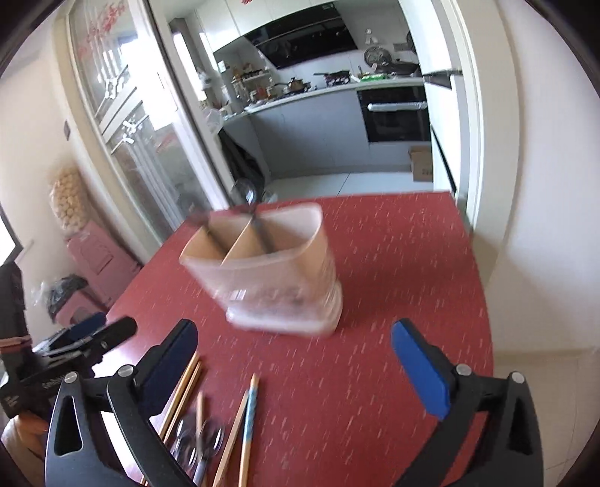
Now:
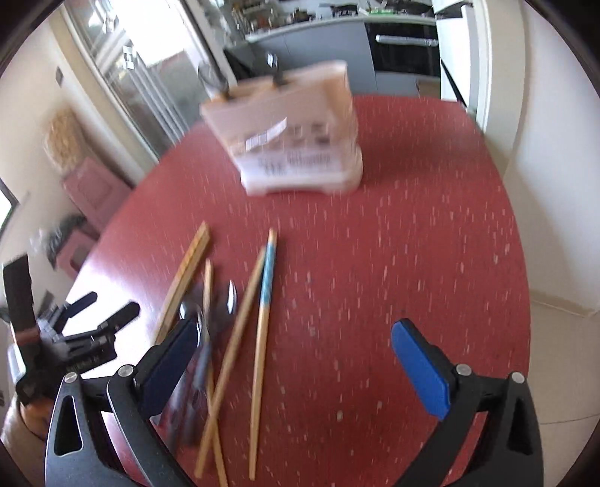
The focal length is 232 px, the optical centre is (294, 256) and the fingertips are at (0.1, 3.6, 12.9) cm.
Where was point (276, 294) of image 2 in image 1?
[256, 432]
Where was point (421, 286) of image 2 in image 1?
[381, 433]
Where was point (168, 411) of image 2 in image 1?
out of view
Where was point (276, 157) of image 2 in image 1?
[256, 307]
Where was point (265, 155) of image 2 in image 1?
[246, 304]
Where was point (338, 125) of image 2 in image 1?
[311, 288]
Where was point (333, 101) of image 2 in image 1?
[305, 269]
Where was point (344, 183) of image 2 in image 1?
[320, 331]
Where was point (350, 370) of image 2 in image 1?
out of view
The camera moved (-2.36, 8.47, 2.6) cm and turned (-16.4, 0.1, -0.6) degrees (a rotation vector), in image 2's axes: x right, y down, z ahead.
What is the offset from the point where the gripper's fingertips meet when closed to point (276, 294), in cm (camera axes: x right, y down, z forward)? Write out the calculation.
In image 1: (256, 432)
Lens distortion: too large to triangulate
Depth by eye ≈ 19.3 cm
Right of the camera = (x − centre x) × depth / focal length = (276 − 294) × 19.3 / 232 = -1.5 cm
Down from the camera = (y − centre y) × depth / focal length = (294 − 256) × 19.3 / 232 = 3.2 cm
From the fingertips = (right, down, depth) − fingertips = (-1.5, 3.2, 19.3) − (0.1, 3.6, 12.9) = (-1.6, -0.4, 6.4) cm
Between the fingers? no
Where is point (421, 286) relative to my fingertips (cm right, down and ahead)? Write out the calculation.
In image 1: (381, 433)
Lens distortion: too large to triangulate
Depth by eye ≈ 15.8 cm
Right of the camera ≈ 9.8 cm
Down from the camera ≈ 2.3 cm
From the fingertips = (right, down, depth) − fingertips = (9.8, 2.3, 15.8) − (0.1, 3.6, 12.9) = (9.7, -1.3, 2.9) cm
Between the fingers? no
